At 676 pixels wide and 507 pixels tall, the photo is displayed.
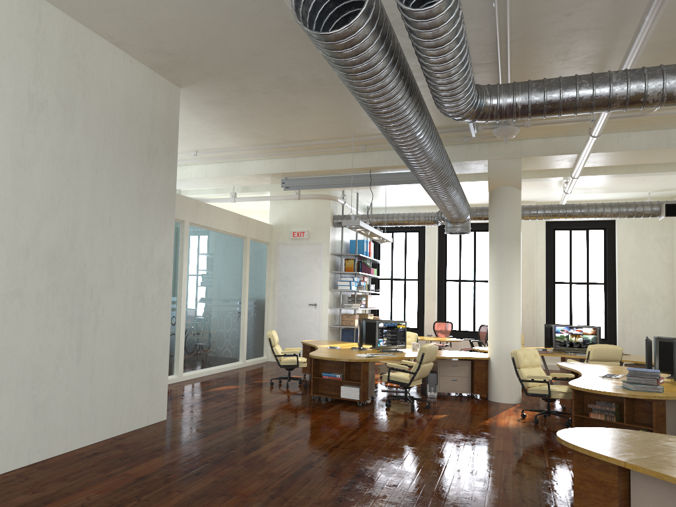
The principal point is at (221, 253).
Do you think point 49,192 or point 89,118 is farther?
point 89,118

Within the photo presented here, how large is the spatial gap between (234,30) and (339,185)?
6.08 metres

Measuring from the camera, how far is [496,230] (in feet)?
33.5

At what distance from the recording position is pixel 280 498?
15.8ft

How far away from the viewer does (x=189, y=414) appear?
806 cm

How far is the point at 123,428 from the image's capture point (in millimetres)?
6817

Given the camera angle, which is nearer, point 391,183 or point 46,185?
point 46,185

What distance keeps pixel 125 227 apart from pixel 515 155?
6.95m

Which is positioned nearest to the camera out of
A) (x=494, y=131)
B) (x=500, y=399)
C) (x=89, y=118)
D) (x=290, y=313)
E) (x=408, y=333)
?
(x=89, y=118)

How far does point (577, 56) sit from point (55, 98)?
568 centimetres

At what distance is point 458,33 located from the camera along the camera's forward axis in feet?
12.9

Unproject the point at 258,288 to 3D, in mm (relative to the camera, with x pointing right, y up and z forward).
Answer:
(931, -879, 14577)

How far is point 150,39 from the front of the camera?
6459mm

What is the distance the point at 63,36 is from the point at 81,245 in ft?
6.97

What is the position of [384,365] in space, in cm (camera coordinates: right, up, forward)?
(419, -287, 1501)

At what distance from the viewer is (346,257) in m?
15.5

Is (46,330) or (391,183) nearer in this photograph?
(46,330)

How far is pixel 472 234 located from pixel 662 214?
11776 millimetres

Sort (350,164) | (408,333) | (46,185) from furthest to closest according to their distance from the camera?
(408,333), (350,164), (46,185)

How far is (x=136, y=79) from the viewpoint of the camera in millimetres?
7043

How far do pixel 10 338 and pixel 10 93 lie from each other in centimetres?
221

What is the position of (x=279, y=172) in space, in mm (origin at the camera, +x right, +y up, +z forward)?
(1176, 1626, 11768)

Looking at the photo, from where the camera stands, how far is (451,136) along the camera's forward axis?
32.1 feet
